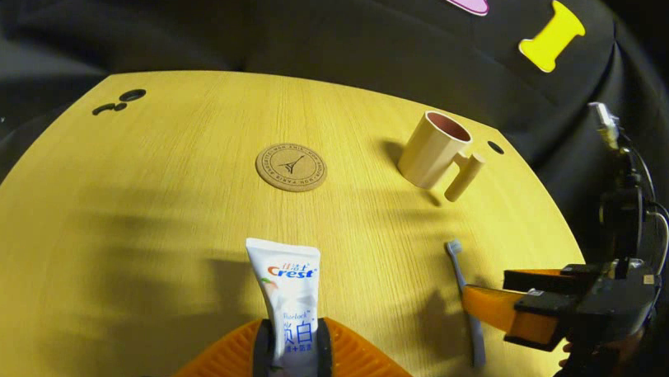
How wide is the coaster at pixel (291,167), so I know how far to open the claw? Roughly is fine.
9 centimetres
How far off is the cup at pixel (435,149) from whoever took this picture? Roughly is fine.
30 centimetres
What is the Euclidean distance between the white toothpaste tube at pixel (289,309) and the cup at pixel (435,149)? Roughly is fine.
29 centimetres
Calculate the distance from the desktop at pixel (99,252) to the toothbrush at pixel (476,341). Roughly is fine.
42 centimetres
